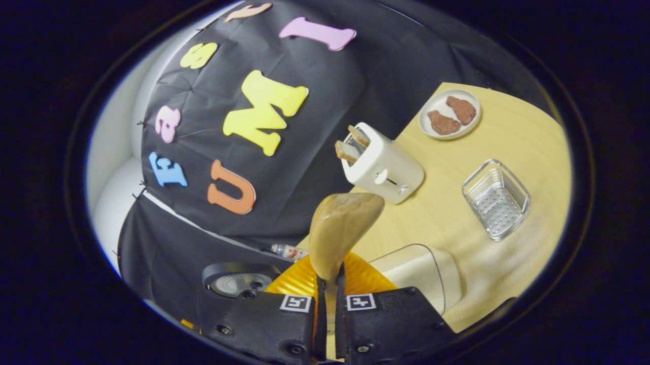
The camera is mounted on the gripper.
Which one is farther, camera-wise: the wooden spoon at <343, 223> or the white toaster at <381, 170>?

the white toaster

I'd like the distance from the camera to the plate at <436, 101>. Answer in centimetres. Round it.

35cm

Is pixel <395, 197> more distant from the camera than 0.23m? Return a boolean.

true

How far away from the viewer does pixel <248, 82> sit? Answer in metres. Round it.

0.50m

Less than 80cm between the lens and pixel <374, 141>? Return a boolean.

true

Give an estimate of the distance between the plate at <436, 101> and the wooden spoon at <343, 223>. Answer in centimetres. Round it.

53cm

